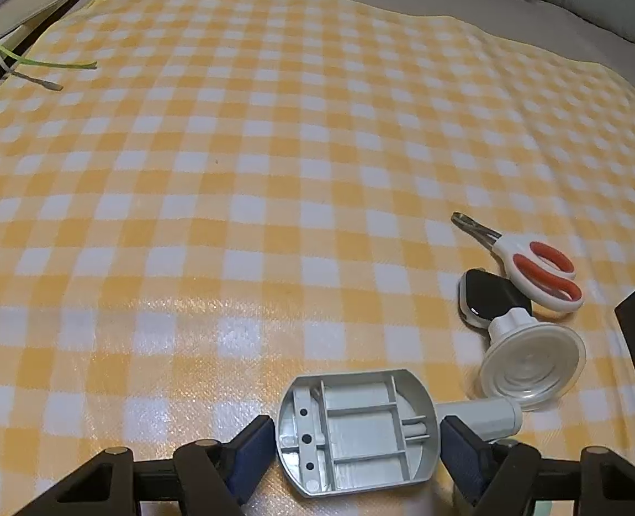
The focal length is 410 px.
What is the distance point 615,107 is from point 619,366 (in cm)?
41.2

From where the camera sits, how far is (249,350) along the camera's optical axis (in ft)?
0.59

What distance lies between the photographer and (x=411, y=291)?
8.60 inches

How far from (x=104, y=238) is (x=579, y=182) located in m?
0.37

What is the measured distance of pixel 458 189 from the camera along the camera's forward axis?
11.11 inches

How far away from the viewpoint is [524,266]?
23.3 cm

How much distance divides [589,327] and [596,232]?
0.10 meters

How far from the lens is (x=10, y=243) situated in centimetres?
19.1

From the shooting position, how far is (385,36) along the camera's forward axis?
41.9cm

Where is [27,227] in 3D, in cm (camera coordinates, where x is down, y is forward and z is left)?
(-2.6, 19.9, 17.1)

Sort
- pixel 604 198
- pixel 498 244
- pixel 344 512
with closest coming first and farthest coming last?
pixel 344 512 → pixel 498 244 → pixel 604 198

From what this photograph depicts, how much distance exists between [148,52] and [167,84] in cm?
6.9

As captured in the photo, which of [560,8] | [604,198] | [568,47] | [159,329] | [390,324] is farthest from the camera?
[560,8]

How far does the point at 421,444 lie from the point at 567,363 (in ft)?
0.31

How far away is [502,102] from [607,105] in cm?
20.9

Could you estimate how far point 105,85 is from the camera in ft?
0.95

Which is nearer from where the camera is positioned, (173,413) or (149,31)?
(173,413)

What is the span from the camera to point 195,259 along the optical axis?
0.20 metres

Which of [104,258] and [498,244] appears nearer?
[104,258]

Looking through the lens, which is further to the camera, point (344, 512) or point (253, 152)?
point (253, 152)

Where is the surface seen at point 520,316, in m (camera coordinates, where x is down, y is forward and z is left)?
(0.027, 0.191, -0.103)

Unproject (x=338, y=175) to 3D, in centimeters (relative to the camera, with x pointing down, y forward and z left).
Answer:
(-5.4, 26.3, -1.3)

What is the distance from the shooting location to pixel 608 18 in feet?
2.25
